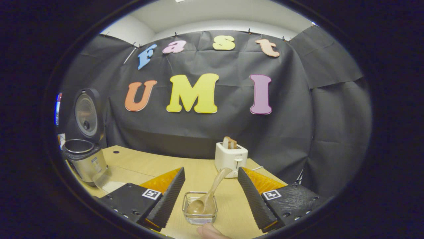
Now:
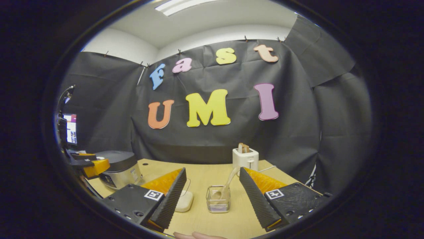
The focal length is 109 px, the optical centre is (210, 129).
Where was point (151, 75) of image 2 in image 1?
[139, 55]
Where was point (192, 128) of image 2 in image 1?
[172, 114]
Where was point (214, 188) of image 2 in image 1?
[193, 195]
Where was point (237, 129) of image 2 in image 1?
[224, 120]
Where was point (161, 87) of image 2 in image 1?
[147, 67]
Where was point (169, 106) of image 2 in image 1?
[150, 87]
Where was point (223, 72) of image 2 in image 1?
[217, 57]
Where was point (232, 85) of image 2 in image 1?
[225, 71]
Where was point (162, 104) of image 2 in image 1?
[143, 84]
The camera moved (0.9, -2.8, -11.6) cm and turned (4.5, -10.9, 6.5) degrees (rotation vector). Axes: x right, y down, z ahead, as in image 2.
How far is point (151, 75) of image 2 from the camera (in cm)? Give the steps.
In image 1: (139, 55)
Lens distortion: too large to triangulate
Depth ~ 115.9 cm
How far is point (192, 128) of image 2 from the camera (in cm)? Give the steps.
In image 1: (172, 114)
Lens distortion: small
With the camera's turn undone = (172, 114) rotated by (-4.5, 10.9, -6.5) degrees = (193, 126)
Disparity in y = 126 - 128 = -2 px, too small to triangulate
Depth ~ 87.6 cm
